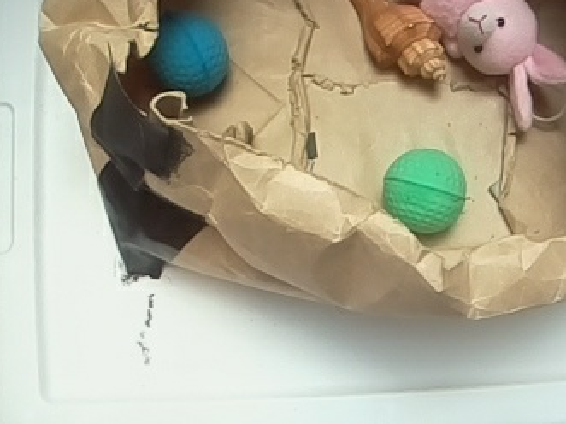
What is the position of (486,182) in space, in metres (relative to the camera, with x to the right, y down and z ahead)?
(0.107, -0.017, 0.295)

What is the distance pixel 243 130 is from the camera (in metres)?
0.300

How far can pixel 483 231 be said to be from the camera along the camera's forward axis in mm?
288

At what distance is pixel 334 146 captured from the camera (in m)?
0.304

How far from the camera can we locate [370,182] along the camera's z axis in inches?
11.77

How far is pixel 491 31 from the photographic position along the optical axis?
0.902 ft

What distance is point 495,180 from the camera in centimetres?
29.5

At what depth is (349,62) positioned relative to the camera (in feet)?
1.033

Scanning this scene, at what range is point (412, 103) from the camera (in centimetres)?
30.8

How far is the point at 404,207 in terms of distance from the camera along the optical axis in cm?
27.3
